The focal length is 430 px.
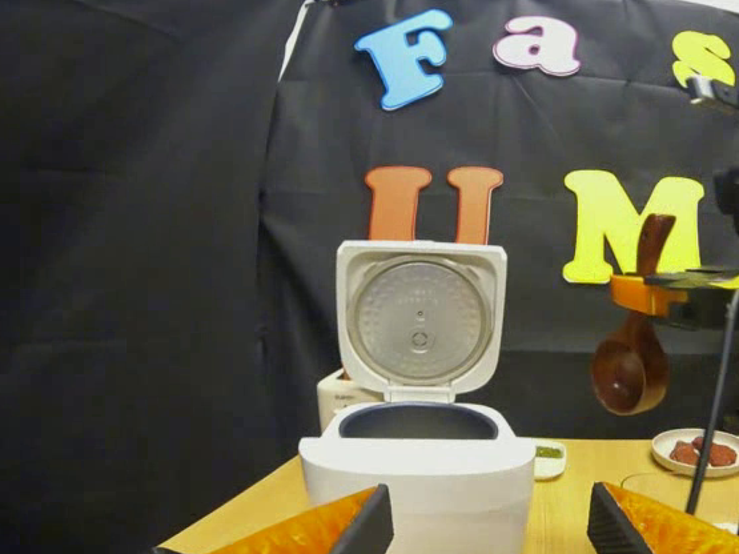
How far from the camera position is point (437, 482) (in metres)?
0.30

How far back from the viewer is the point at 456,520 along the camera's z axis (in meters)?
0.30

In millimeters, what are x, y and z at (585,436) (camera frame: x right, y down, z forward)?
(447, 395, 769)

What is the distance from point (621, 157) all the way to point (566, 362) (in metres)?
0.54

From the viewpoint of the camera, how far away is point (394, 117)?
3.117 feet

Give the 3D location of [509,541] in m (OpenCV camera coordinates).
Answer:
(0.108, 0.277, 0.306)

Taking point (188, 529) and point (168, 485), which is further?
point (168, 485)

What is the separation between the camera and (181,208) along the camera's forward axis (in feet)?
2.68

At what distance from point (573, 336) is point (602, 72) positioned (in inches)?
29.04

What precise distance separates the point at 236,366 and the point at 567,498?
723 millimetres

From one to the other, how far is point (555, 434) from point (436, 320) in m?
0.50

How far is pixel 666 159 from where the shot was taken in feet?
2.50

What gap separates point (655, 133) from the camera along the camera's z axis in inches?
30.42

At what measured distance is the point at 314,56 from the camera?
1004 millimetres

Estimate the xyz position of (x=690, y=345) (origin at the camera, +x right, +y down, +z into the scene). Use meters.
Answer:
(0.661, 0.160, 0.692)

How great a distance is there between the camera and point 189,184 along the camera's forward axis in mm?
828

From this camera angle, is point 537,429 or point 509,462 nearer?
point 509,462

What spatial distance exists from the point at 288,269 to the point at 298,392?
319mm

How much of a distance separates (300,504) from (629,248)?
0.83 meters

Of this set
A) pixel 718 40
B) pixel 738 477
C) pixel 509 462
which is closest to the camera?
pixel 509 462

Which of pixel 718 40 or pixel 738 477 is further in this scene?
pixel 718 40

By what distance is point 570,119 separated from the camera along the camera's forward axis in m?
0.83

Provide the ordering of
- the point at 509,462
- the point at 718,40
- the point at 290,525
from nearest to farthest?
the point at 290,525, the point at 509,462, the point at 718,40
